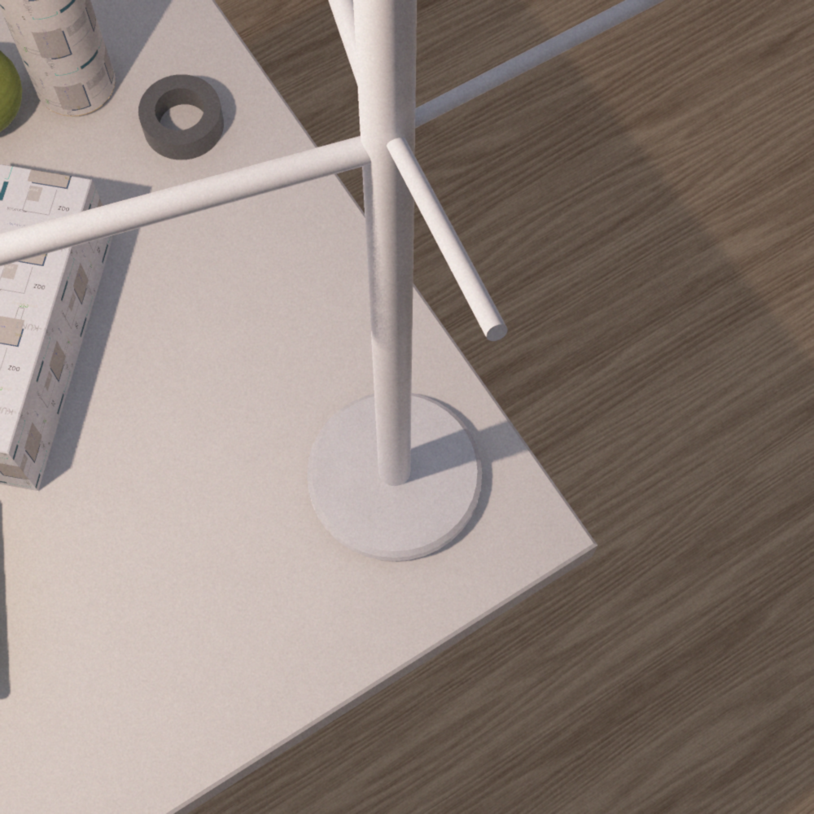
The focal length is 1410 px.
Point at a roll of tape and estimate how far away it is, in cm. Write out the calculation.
Pixel: (172, 97)
Opposite edges: (171, 76), (191, 158)
Size in the image = sqrt((191 - 171)**2 + (158 - 76)**2) = 84 px
True size ~ 5.7 cm
Depth = focal length * true size / size in the image = 1410 * 5.7 / 84 = 95.7 cm
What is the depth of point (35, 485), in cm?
83.9
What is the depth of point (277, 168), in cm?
48.6
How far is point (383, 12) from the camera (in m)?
0.413
